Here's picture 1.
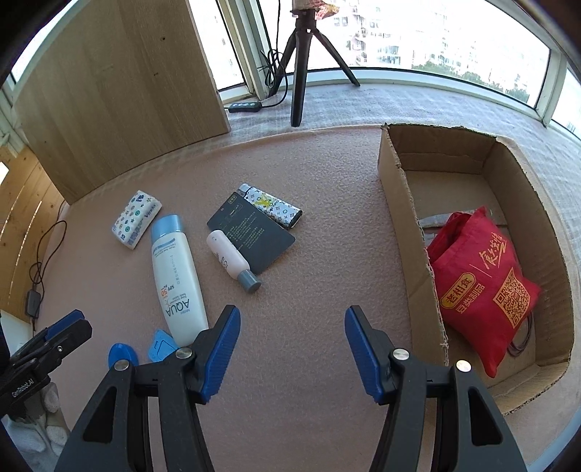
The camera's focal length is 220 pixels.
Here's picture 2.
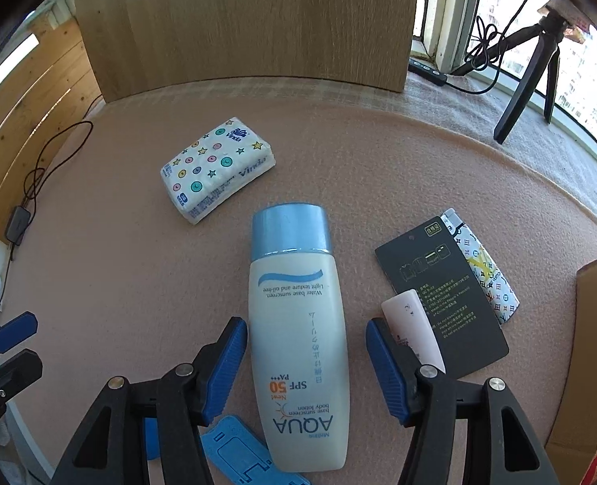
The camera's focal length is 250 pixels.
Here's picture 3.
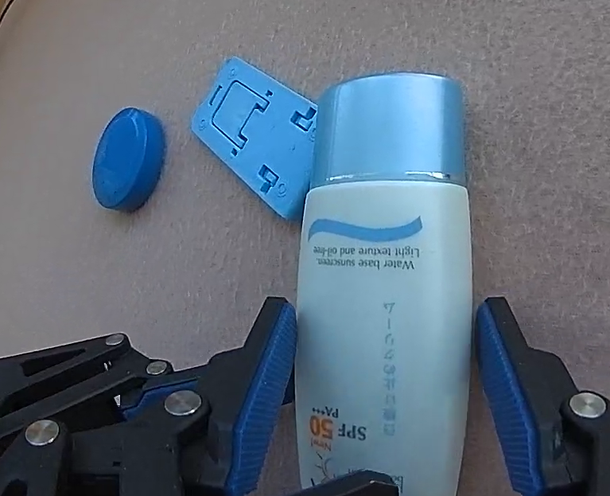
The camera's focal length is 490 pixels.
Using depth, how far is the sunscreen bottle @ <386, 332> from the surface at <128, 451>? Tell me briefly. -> Roughly 6.4 centimetres.
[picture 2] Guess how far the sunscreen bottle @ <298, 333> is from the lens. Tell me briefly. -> Estimated at 10.4 centimetres.
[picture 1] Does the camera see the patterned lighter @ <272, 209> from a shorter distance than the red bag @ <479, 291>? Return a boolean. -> false
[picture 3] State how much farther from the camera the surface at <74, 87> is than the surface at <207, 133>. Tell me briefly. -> 10.9 centimetres.
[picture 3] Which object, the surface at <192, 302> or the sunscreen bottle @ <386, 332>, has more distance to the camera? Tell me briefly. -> The surface at <192, 302>, by depth.
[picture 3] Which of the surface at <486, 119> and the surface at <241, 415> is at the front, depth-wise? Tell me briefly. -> The surface at <241, 415>.
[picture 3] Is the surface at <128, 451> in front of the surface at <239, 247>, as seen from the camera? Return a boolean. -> true
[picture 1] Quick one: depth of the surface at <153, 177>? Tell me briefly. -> Depth: 31.8 centimetres.
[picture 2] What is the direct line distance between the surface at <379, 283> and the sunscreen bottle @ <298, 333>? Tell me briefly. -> Around 5.8 centimetres.
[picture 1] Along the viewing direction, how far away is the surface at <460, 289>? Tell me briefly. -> Looks like 12.7 centimetres.
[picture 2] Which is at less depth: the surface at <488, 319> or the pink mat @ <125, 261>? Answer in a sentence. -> The surface at <488, 319> is the nearer one.
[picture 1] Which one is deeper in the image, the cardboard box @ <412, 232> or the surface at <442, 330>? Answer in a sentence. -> The cardboard box @ <412, 232> is the more distant one.
